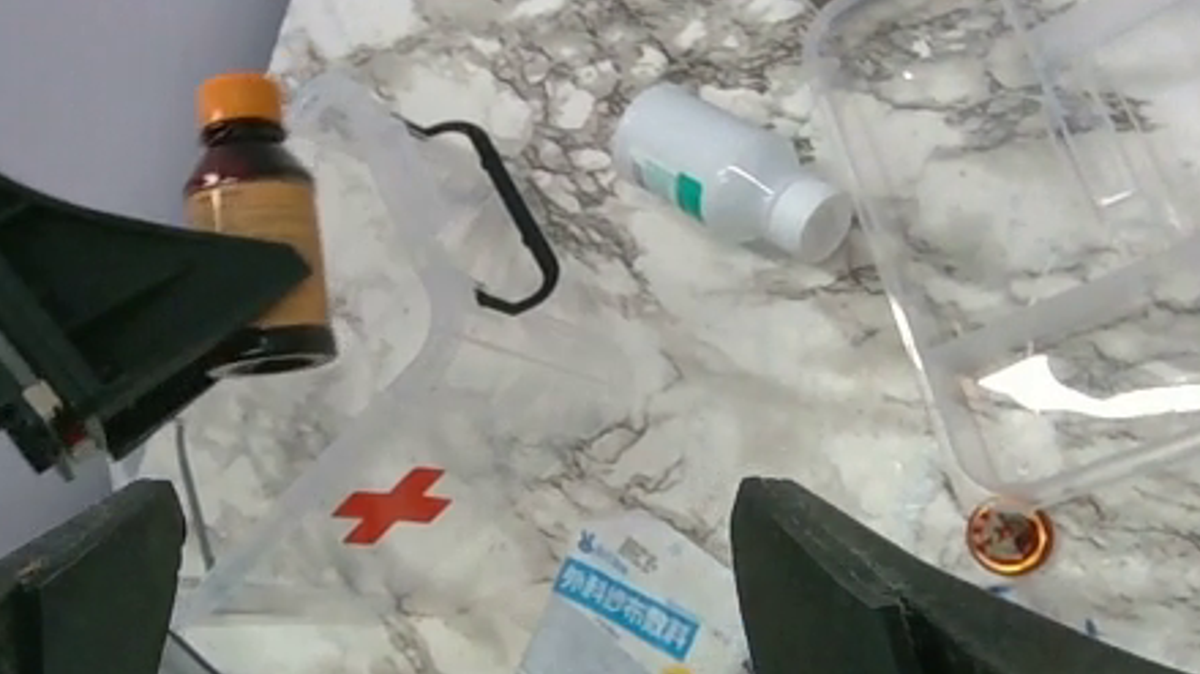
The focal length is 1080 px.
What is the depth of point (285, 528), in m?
0.44
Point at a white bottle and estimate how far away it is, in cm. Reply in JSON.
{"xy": [718, 181], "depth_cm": 40.7}
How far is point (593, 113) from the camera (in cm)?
51.6
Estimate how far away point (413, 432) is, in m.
0.42
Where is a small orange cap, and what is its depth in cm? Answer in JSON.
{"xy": [1010, 536], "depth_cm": 34.6}
